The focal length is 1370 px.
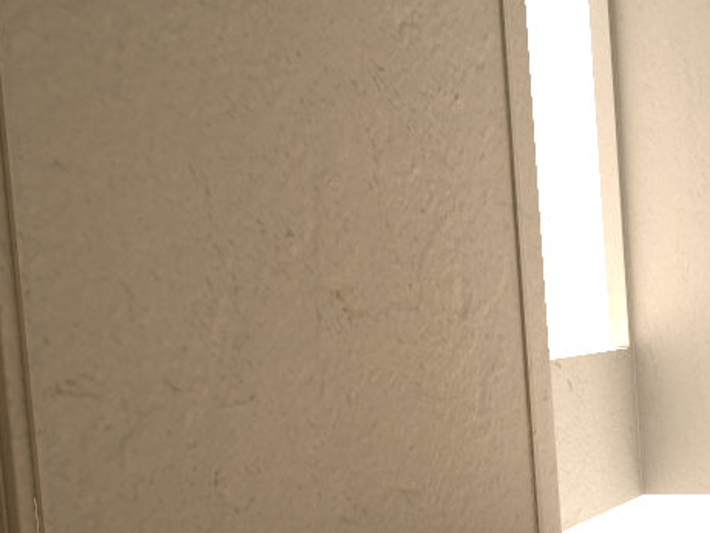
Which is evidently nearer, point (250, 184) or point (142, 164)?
point (142, 164)

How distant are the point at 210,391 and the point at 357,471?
864 millimetres

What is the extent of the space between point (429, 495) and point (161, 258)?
5.67ft

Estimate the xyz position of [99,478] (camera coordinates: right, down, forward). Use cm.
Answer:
(-66, 55, 359)

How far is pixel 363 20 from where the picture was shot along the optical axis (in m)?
5.01

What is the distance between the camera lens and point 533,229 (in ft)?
21.1

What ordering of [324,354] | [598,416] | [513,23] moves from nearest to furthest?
[324,354]
[513,23]
[598,416]

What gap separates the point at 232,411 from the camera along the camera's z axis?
4109mm

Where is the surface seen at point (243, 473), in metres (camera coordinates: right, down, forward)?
(-0.34, 0.62, 4.13)

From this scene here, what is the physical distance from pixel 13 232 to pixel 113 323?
1.35ft

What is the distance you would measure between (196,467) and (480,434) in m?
1.90

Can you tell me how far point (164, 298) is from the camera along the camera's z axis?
3.89m

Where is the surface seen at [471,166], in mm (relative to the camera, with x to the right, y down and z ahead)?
(481, -410, 5692)

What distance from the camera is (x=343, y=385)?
467 centimetres

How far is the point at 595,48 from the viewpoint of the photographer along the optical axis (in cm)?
1034

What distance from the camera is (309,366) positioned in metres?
4.50

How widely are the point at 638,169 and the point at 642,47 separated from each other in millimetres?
889

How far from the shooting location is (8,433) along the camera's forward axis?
3340mm

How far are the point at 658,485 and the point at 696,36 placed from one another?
10.9 ft

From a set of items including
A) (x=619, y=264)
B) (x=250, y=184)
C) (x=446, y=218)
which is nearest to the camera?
(x=250, y=184)

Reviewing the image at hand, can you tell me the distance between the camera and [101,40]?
12.4ft

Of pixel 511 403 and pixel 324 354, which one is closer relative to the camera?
pixel 324 354

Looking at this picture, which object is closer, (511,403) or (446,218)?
(446,218)
